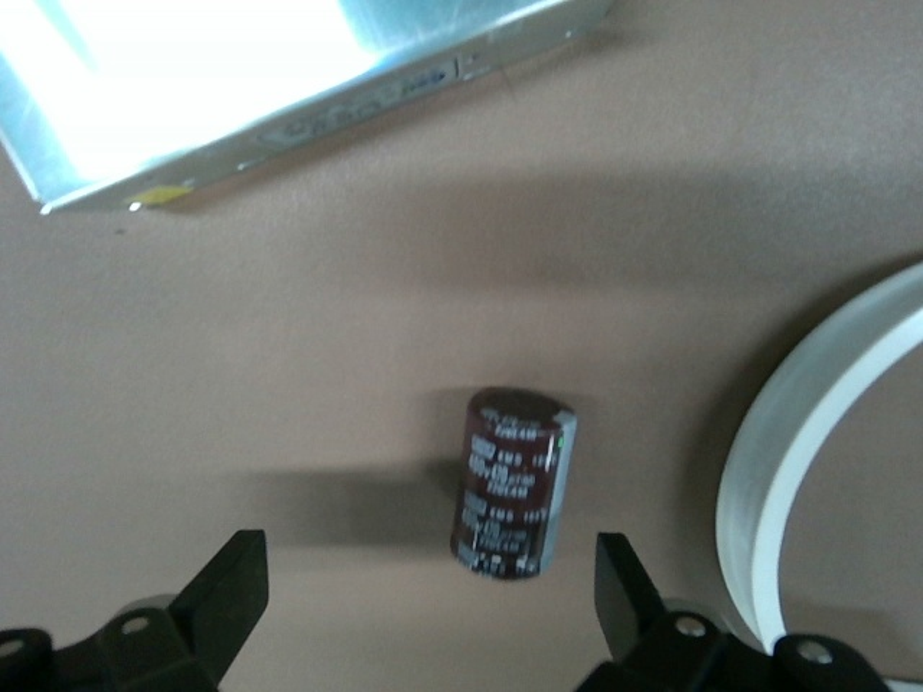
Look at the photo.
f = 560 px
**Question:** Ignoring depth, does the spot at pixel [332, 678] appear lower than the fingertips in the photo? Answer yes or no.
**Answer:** yes

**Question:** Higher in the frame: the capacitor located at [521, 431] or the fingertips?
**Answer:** the capacitor located at [521, 431]

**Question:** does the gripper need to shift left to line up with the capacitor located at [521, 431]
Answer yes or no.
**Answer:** no

